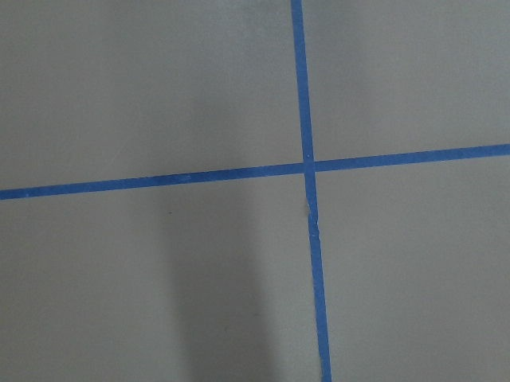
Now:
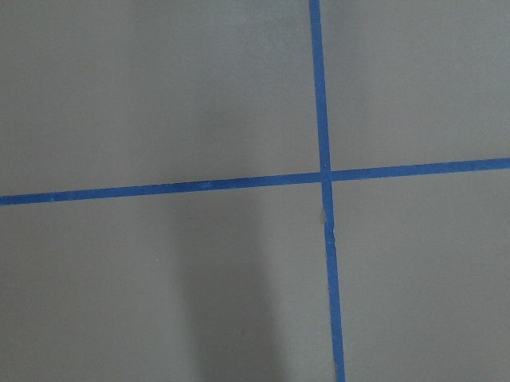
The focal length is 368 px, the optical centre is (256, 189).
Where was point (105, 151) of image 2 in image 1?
[80, 144]
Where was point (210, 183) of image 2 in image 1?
[190, 176]
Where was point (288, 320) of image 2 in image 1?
[273, 315]
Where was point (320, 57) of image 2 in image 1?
[302, 43]
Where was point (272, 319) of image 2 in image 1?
[256, 315]
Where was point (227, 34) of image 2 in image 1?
[204, 20]
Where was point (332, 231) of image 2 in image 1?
[316, 223]
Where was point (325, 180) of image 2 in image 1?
[308, 171]
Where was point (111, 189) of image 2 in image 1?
[88, 183]
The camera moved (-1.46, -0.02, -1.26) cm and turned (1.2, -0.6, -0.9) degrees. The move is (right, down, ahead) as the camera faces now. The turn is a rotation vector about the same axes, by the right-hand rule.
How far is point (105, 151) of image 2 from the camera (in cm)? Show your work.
In image 1: (80, 144)
Lens distortion: small
With the camera's turn undone = (80, 144) rotated by (-1.2, 0.6, 0.9) degrees = (86, 149)
Parallax in x = 86 - 105 = -19 px
Pixels from centre = 86 - 256 = -170 px
Depth = (focal length × move right - pixels from centre × move ahead) / parallax = (368 × (-1.46) - (-170) × (-1.26)) / (-19) = (-537.28 - 214.2) / (-19) = -751.48 / (-19) = 39.6 cm
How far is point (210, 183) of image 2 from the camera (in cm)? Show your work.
In image 1: (190, 176)
Lens distortion: small
With the camera's turn undone = (190, 176) rotated by (-1.2, 0.6, 0.9) degrees = (194, 183)
Parallax in x = 194 - 210 = -16 px
Pixels from centre = 194 - 256 = -62 px
Depth = (focal length × move right - pixels from centre × move ahead) / parallax = (368 × (-1.46) - (-62) × (-1.26)) / (-16) = (-537.28 - 78.12) / (-16) = -615.4 / (-16) = 38.5 cm
